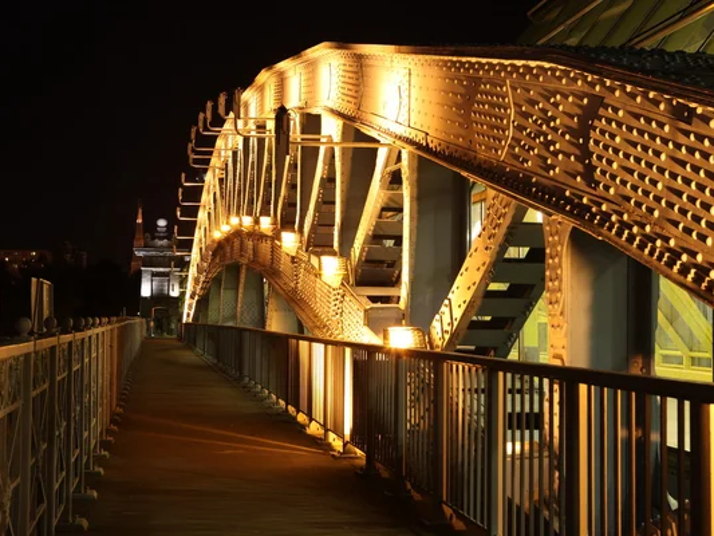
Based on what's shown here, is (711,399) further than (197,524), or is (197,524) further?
(197,524)

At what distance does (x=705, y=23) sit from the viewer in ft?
47.9

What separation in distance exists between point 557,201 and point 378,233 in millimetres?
11149

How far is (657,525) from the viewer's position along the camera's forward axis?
24.3 feet

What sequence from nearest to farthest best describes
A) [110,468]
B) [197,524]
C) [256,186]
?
1. [197,524]
2. [110,468]
3. [256,186]

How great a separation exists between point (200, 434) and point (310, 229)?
1093 centimetres

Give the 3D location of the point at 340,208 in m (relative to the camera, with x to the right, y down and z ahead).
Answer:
(-0.31, -1.15, 23.41)

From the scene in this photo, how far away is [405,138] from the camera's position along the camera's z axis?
16.2 m

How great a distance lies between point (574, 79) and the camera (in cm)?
1023

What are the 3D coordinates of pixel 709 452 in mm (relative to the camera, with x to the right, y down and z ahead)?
(1325, 693, 4554)

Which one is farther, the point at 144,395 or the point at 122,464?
the point at 144,395

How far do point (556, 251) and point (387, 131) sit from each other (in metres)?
6.71

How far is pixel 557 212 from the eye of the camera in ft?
34.7

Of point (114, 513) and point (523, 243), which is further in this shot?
point (523, 243)

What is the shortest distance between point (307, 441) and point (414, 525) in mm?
5828

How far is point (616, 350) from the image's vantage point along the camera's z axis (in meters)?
10.9

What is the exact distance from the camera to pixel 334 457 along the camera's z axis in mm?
12945

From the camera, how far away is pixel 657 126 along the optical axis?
895cm

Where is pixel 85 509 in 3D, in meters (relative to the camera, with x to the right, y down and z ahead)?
(-2.13, 1.90, 9.50)

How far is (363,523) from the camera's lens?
8961 mm

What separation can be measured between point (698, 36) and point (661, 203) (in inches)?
244

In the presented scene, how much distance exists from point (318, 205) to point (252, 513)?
16.4m

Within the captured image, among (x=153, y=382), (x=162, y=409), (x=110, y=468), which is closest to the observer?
(x=110, y=468)
